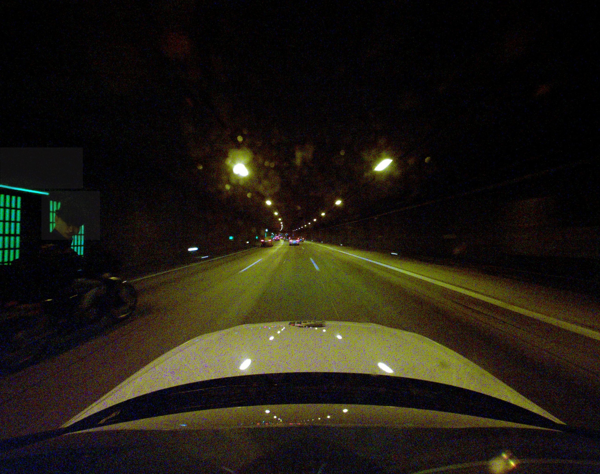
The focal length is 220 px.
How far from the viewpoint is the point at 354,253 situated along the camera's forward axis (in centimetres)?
1959

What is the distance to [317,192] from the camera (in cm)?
1767

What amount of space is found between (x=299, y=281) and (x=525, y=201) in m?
8.75

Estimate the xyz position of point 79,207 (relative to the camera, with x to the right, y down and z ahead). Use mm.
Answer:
(-7953, -965, 7931)

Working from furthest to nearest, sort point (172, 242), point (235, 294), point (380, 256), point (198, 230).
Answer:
point (198, 230), point (380, 256), point (172, 242), point (235, 294)

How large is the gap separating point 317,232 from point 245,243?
40.5 meters

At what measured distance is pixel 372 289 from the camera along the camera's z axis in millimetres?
6229

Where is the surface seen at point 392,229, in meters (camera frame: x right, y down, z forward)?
(7.80, -0.56, 19.74)

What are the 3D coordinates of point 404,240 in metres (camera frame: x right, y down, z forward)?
(7.85, 0.34, 17.50)

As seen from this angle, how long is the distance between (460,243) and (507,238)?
259 cm

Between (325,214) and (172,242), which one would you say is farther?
(325,214)

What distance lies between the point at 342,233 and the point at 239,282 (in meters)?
33.6

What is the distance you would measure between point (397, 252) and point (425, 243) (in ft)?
11.7

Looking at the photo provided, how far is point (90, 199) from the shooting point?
8.37 metres

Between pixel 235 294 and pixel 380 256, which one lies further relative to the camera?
pixel 380 256

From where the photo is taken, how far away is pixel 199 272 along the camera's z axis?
33.0 ft

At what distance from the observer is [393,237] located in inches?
775

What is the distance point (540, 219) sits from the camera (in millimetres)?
7700

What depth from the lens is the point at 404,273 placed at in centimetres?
888

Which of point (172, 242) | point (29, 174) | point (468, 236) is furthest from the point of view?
point (172, 242)

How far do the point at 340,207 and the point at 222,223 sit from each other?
1348 cm

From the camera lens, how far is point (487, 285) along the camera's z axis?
255 inches

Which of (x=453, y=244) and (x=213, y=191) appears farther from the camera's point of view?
(x=213, y=191)
